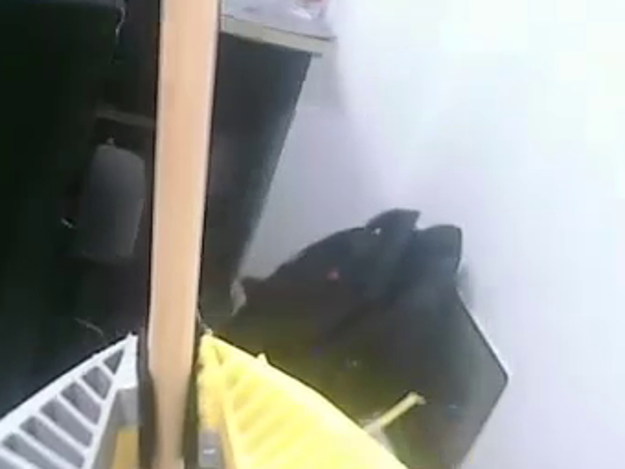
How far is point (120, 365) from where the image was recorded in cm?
11.7

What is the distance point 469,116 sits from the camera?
68.76 inches

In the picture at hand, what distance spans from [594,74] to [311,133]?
64.3 cm

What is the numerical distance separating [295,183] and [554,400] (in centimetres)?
74.7

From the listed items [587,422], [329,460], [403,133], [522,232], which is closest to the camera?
[329,460]

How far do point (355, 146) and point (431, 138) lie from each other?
17.0 centimetres

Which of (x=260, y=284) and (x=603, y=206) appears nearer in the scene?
(x=603, y=206)

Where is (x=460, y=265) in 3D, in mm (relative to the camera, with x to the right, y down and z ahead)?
(299, 63, 1733)

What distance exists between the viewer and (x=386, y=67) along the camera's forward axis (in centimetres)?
178.8

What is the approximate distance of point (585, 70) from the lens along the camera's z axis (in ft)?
4.667

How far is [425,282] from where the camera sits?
1.804 meters

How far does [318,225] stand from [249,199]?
0.253 metres

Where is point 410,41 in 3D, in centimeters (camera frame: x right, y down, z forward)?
(20.4, -40.3, 176.0)

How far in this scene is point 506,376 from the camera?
155.3 cm

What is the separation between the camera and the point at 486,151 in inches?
66.03

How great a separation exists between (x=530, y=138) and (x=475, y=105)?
0.201 m

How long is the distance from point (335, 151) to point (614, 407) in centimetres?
82.5

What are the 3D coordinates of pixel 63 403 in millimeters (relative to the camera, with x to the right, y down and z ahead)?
(-31, 21, 104)

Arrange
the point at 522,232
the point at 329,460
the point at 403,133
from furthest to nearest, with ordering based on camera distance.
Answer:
the point at 403,133 > the point at 522,232 > the point at 329,460

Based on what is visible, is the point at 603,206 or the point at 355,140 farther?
the point at 355,140

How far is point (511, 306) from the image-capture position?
5.148 feet

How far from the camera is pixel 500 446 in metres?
1.550

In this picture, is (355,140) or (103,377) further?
(355,140)
